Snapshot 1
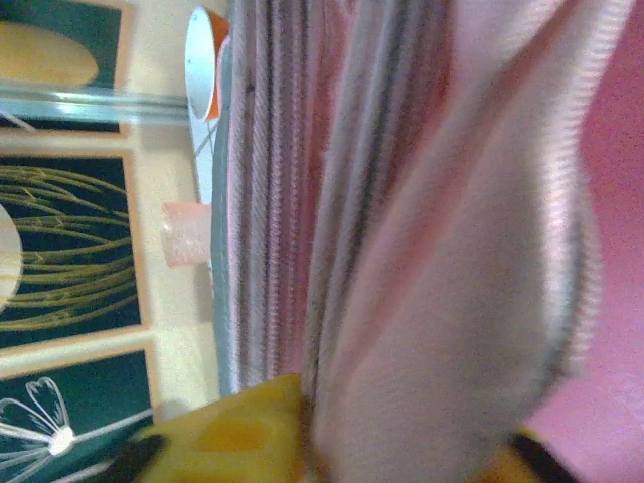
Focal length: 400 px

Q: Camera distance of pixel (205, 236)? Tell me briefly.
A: Roughly 46.7 centimetres from the viewpoint.
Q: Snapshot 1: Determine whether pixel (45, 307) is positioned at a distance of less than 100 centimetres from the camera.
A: yes
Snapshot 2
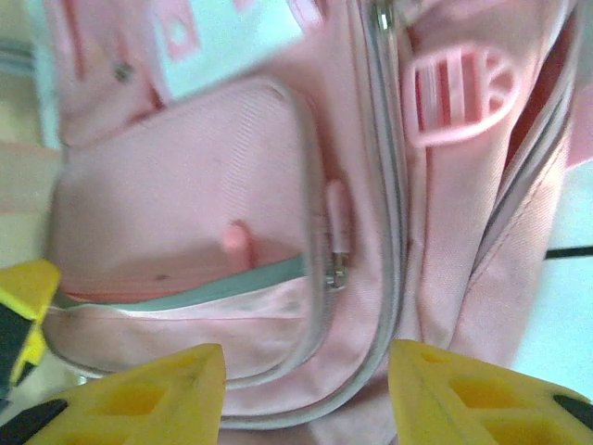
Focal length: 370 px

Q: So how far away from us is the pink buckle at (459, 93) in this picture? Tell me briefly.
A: It's roughly 12.9 centimetres from the lens.
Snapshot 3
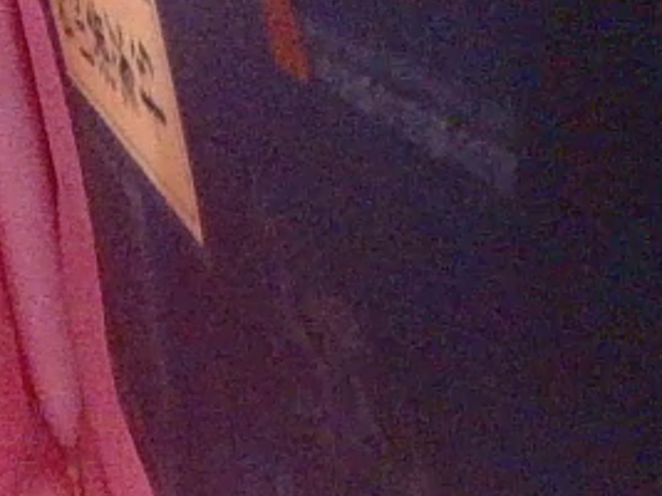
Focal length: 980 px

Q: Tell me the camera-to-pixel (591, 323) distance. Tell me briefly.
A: That's 5.0 centimetres.
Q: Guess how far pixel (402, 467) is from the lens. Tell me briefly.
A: Estimated at 7.5 centimetres.
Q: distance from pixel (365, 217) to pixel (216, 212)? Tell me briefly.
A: Roughly 3.7 centimetres in a straight line.
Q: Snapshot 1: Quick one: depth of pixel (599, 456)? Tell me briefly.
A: I'd say 13.6 centimetres.
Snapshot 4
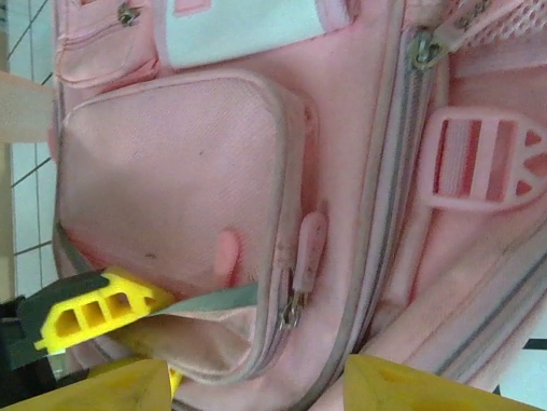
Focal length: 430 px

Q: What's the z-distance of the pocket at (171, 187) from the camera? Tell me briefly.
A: I'd say 21.2 centimetres.
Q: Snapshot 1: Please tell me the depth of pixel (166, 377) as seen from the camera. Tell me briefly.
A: Estimated at 71.0 centimetres.
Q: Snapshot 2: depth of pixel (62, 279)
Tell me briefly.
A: I'd say 26.4 centimetres.
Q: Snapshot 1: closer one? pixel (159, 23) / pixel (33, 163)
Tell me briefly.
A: Going with pixel (159, 23).
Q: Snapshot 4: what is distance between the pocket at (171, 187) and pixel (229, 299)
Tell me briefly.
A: Somewhere around 7.0 centimetres.
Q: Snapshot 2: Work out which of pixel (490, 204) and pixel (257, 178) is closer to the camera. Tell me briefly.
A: Pixel (490, 204) is closer to the camera.
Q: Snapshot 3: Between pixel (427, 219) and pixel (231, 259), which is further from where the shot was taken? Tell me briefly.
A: I think pixel (231, 259).
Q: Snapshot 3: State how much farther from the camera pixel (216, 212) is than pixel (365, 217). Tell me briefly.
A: Depth difference is 3.4 centimetres.
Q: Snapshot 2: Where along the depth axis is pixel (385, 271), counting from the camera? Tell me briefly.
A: Around 14.6 centimetres.
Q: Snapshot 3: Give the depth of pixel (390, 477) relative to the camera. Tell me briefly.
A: Depth: 7.7 centimetres.
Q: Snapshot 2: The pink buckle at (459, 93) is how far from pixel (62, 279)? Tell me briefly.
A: About 27.8 centimetres, straight-line.
